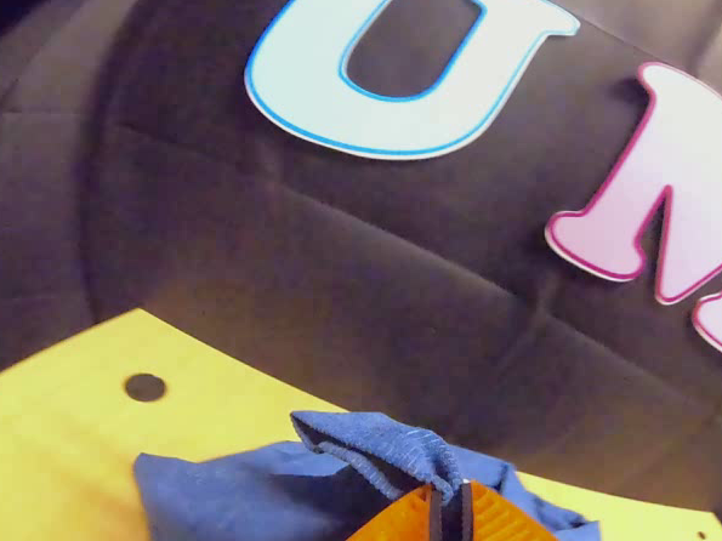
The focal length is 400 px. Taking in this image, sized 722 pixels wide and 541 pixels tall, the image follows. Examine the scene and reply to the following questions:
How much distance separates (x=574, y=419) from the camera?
15.23 inches

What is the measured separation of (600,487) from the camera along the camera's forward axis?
1.339 ft

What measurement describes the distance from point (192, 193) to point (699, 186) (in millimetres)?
551

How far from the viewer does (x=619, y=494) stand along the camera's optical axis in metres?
0.404

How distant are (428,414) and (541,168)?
0.337 meters

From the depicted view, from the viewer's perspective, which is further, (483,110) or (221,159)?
(221,159)

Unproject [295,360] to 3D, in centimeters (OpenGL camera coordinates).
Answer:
(-8.2, -12.1, -45.6)

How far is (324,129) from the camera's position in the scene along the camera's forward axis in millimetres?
367

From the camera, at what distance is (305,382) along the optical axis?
0.463 m

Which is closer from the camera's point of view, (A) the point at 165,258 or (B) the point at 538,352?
(B) the point at 538,352

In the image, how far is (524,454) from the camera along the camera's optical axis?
0.420m

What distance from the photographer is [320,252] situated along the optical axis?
0.407 meters

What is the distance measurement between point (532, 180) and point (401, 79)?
16.9 cm

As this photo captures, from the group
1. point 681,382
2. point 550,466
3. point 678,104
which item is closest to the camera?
point 678,104

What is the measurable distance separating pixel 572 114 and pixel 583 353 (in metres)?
0.289

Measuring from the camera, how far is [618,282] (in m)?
0.331

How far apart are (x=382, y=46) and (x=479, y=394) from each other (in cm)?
44.3

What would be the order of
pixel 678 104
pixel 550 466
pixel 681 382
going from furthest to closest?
pixel 550 466 → pixel 681 382 → pixel 678 104

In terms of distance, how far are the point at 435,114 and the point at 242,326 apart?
1.130ft

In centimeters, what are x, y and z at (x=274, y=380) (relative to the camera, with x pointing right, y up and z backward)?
(-11.6, -15.5, -47.7)

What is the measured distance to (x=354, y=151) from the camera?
36.3 cm

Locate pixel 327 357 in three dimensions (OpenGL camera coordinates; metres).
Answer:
(-0.042, -0.113, -0.443)
